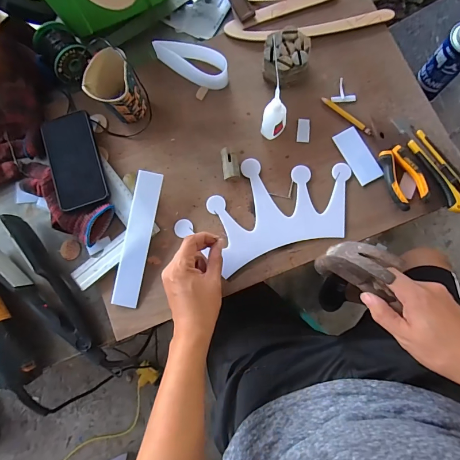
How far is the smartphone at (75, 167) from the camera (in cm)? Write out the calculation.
Opposite edges: (63, 115), (86, 206)
Physical size parallel to the image plane: about 15.3 cm
Apparent size = sqrt((86 - 63)^2 + (206 - 115)^2) = 94 px
Focal length: about 320 px
Distance from the camera = focal length * physical size / apparent size = 320 * 15.3 / 94 = 52.1 cm
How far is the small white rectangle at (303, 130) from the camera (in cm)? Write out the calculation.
Opposite edges: (304, 118), (302, 143)
Physical size parallel to the image plane: about 4.0 cm
Apparent size = sqrt((304 - 302)^2 + (143 - 118)^2) = 25 px
Distance from the camera = focal length * physical size / apparent size = 320 * 4.0 / 25 = 51.2 cm
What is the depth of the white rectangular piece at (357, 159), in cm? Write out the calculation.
Opposite edges: (342, 131), (374, 180)
Physical size parallel to the image plane: about 9.4 cm
Apparent size = sqrt((374 - 342)^2 + (180 - 131)^2) = 59 px
Distance from the camera = focal length * physical size / apparent size = 320 * 9.4 / 59 = 51.0 cm
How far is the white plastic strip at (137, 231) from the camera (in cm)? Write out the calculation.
Opposite edges: (151, 172), (123, 307)
Physical size parallel to the image plane: about 21.4 cm
Apparent size = sqrt((151 - 123)^2 + (307 - 172)^2) = 138 px
Distance from the camera = focal length * physical size / apparent size = 320 * 21.4 / 138 = 49.6 cm
